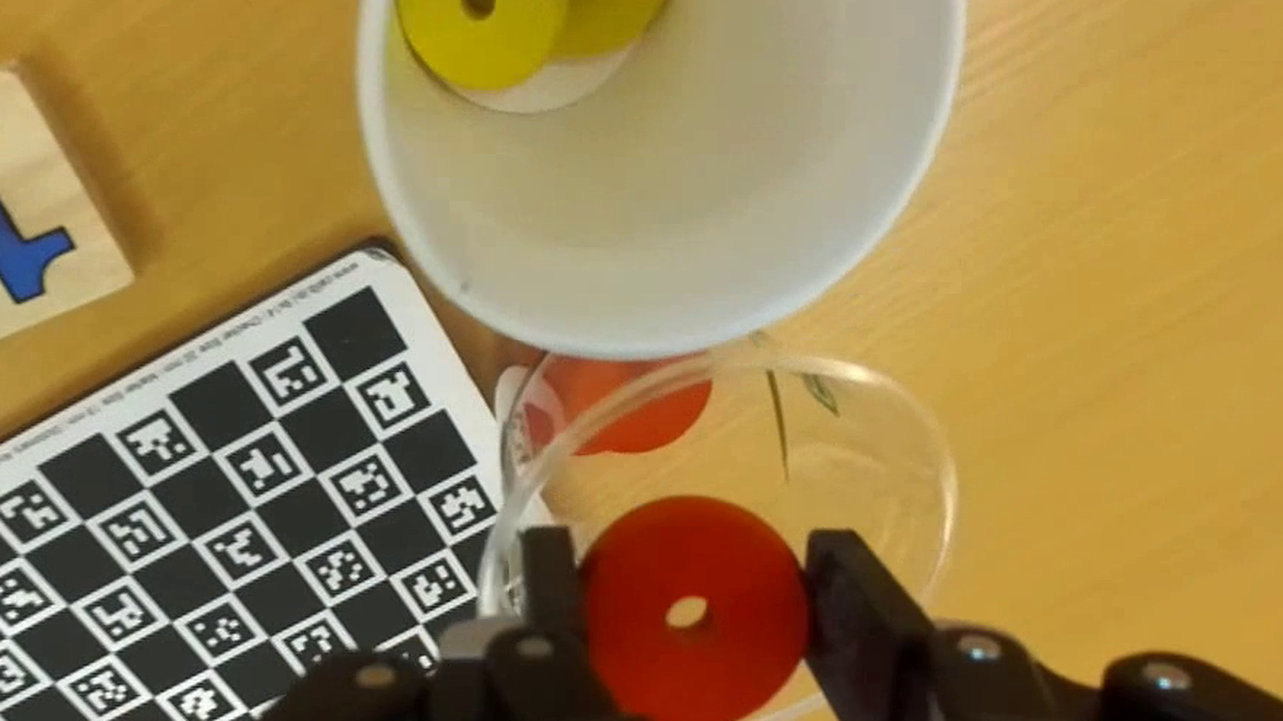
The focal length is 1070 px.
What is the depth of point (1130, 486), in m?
0.361
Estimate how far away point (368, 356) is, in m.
0.277
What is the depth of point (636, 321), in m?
0.184
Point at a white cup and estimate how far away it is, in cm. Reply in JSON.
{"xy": [730, 212], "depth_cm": 20.3}
